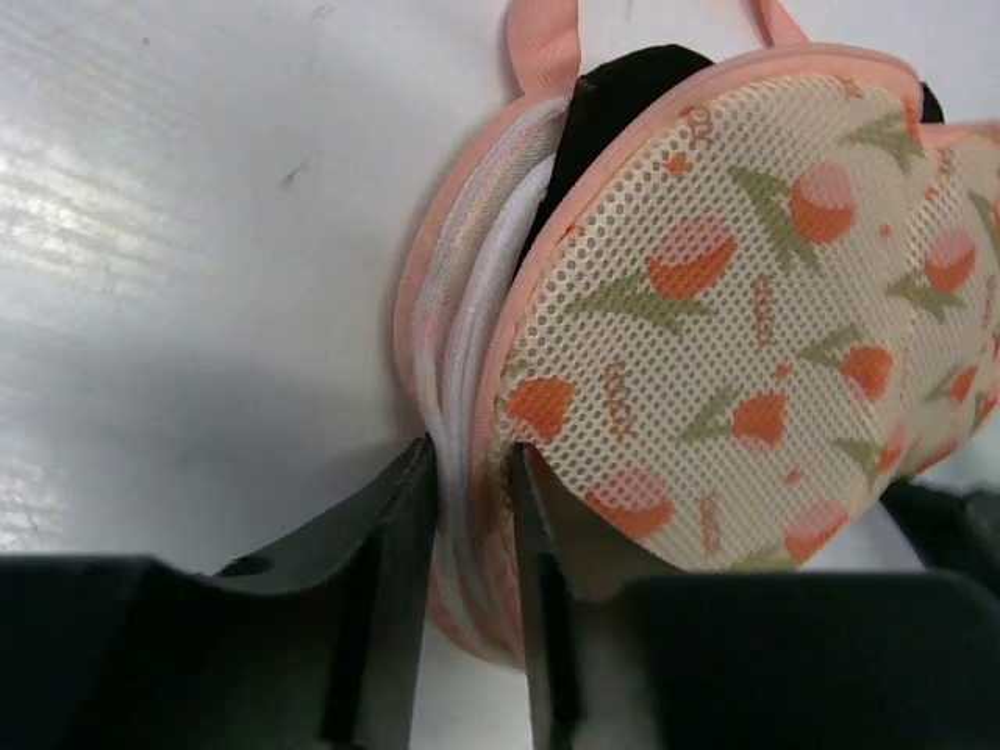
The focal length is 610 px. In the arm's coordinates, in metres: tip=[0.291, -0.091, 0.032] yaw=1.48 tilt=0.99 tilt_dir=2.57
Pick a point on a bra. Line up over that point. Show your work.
Bra: at (703, 280)
Spot straight below the gripper: (473, 451)
Gap right in the image ≈ 0.053 m
Gap up in the image ≈ 0.043 m
Image right, in the arm's axes = (cos(yaw), sin(yaw)) = (cos(1.48), sin(1.48)) = (0.091, 0.996)
Image up, in the arm's axes = (-sin(yaw), cos(yaw)) = (-0.996, 0.091)
Move = gap right · image right + gap up · image up = 0.053 · (0.091, 0.996) + 0.043 · (-0.996, 0.091) = (-0.038, 0.057) m
Target = tip + move = (0.291, -0.091) + (-0.038, 0.057) = (0.253, -0.034) m
Length of the move = √((-0.038)² + 0.057²) = 0.069 m
Lined up already (within 0.02 m)? 0.069 ≥ 0.02, so no
